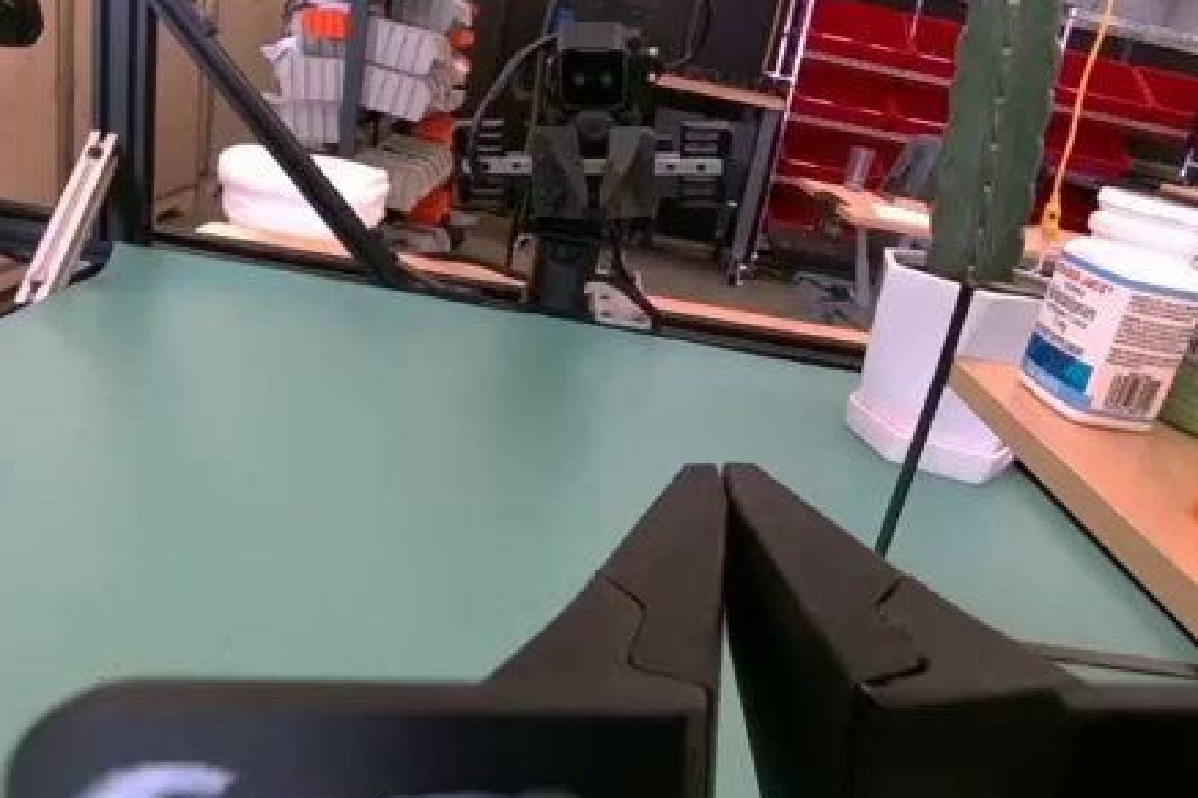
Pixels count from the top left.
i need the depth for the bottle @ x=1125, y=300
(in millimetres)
315 millimetres
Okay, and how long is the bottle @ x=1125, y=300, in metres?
0.083 metres
